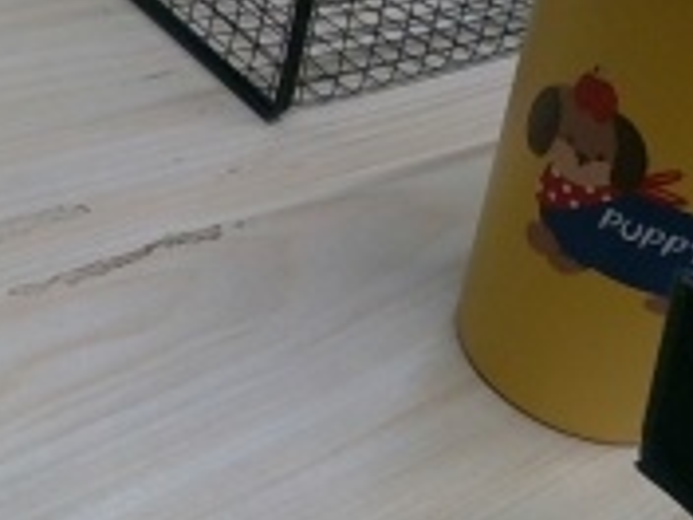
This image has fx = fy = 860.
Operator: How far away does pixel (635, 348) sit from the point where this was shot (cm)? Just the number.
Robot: 17.9
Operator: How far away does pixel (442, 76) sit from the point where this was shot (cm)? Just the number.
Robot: 32.2
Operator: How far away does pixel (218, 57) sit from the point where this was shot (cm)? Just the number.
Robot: 29.6
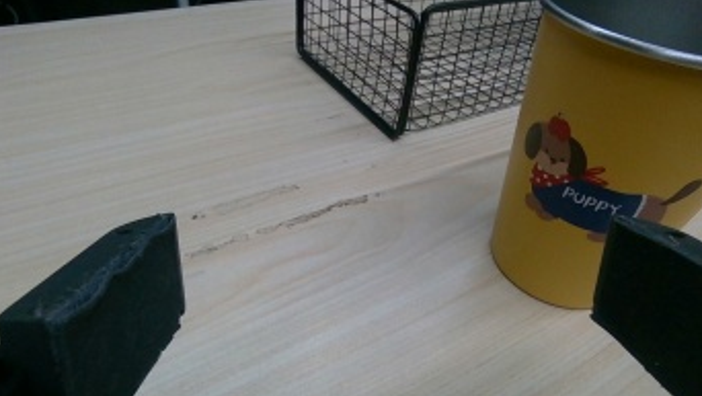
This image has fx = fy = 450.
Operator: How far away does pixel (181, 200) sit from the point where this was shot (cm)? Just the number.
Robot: 22.4
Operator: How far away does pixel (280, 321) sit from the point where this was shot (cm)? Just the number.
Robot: 17.2
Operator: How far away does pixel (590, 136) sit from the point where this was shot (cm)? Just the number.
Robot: 13.6
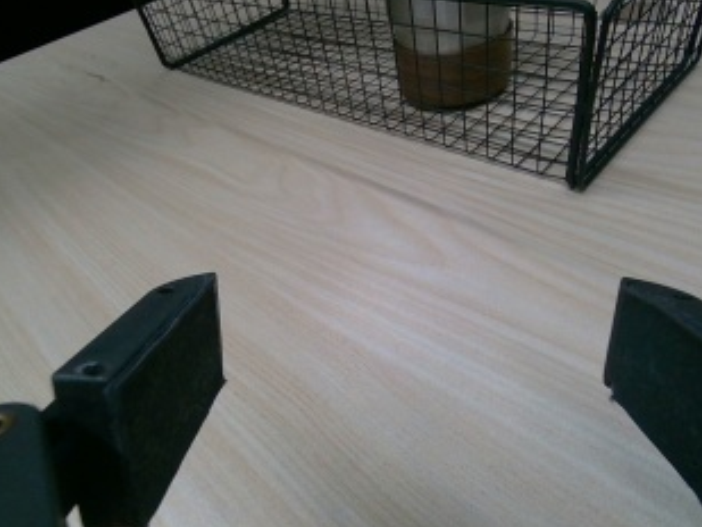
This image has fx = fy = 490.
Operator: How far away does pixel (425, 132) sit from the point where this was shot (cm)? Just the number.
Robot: 27.4
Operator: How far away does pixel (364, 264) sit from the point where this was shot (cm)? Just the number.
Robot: 20.8
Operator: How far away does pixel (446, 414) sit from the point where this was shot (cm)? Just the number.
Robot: 15.2
